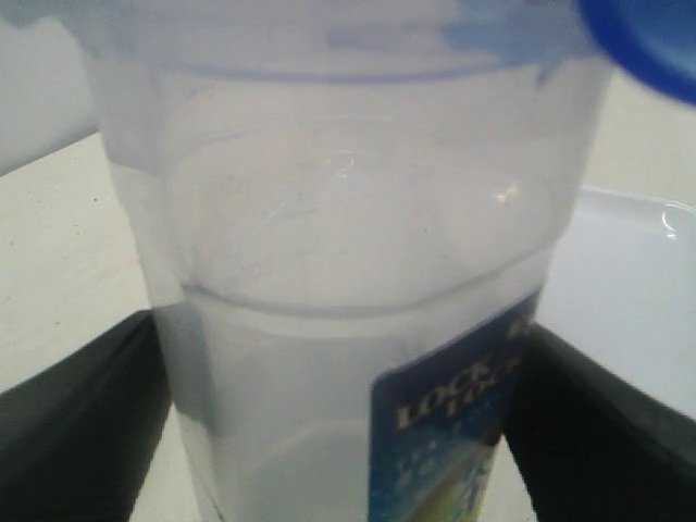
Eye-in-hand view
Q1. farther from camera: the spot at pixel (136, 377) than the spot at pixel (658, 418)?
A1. yep

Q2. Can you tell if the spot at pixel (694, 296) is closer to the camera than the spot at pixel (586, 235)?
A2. yep

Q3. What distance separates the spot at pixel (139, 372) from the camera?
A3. about 10.1 cm

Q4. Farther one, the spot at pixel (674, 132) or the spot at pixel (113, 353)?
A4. the spot at pixel (674, 132)

